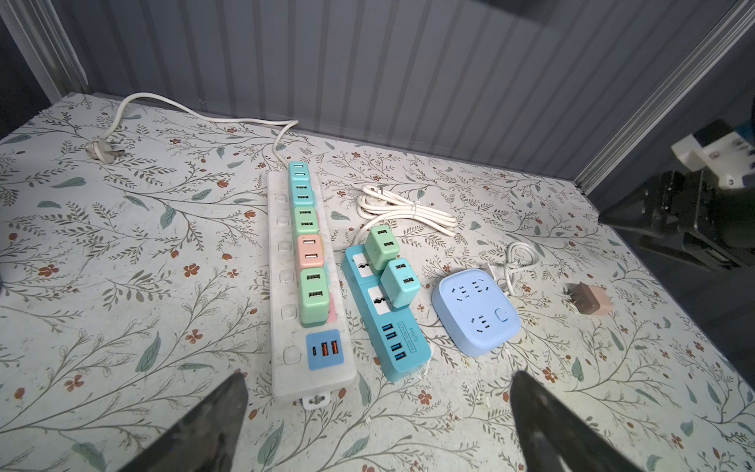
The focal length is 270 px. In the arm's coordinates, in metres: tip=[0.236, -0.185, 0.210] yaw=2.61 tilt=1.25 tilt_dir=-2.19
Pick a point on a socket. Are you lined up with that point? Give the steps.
Socket: pixel (476, 310)
Spot straight below the gripper: (319, 463)
Offset right in the picture ≈ 0.177 m
Offset up in the picture ≈ 0.143 m
Picture right, in the arm's axes = (cos(yaw), sin(yaw)) = (cos(2.61), sin(2.61)) = (-0.862, 0.507)
Picture up, in the arm's axes = (-sin(yaw), cos(yaw)) = (-0.507, -0.862)
Move = offset right × picture right + offset up × picture up = 0.177 × (-0.862, 0.507) + 0.143 × (-0.507, -0.862) = (-0.225, -0.034) m
Target = tip + move = (0.236, -0.185) + (-0.225, -0.034) = (0.011, -0.219) m
Length of the move = √((-0.225)² + (-0.034)²) = 0.228 m
Lined up (within 0.02 m)? 0.228 ≥ 0.02, so no
